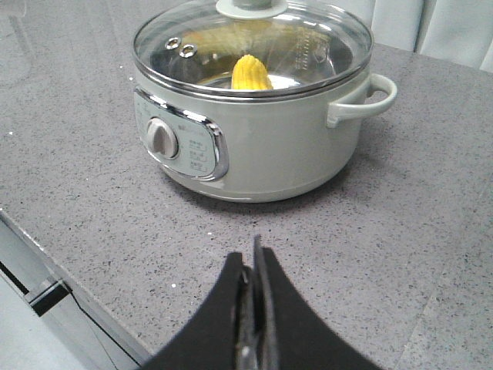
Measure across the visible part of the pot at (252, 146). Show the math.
Actual size ≈ 23.1 cm
Opposite edges: (135, 101), (393, 101)
Apparent size = 393 − 135 = 258 px
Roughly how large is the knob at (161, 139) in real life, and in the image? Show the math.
Actual size ≈ 3.4 cm
Opposite edges: (161, 119), (161, 155)
Apparent size = 155 − 119 = 36 px
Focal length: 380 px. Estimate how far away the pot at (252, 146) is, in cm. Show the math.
Depth = focal length × actual size / apparent size = 380 × 23.1 / 258 = 34.0 cm
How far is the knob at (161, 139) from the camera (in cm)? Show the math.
Depth = focal length × actual size / apparent size = 380 × 3.4 / 36 = 35.9 cm
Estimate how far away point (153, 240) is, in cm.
37.4
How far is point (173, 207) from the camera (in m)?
0.407
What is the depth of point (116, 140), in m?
0.502
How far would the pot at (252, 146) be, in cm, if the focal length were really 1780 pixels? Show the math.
Depth = focal length × actual size / apparent size = 1780 × 23.1 / 258 = 159.4 cm
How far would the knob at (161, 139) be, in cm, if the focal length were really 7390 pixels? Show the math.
Depth = focal length × actual size / apparent size = 7390 × 3.4 / 36 = 697.9 cm
